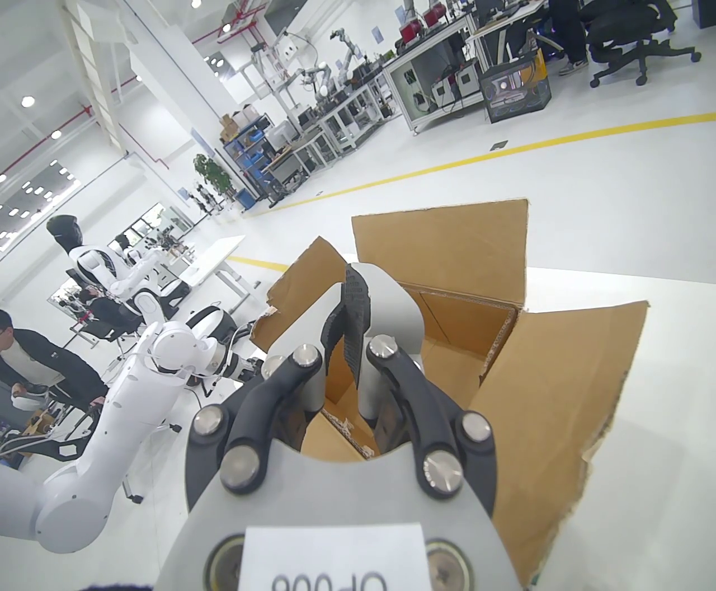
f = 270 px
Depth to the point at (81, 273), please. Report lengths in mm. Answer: That's 1506 mm.
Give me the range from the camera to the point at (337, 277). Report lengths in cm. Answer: 53.2 cm or so.
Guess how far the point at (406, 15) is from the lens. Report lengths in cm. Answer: Roughly 288.3 cm from the viewpoint.
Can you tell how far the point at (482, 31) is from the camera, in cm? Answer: The camera is 204.9 cm from the point at (482, 31).
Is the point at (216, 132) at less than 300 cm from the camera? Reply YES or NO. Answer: NO
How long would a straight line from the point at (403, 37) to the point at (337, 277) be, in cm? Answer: That's roughly 377.8 cm.
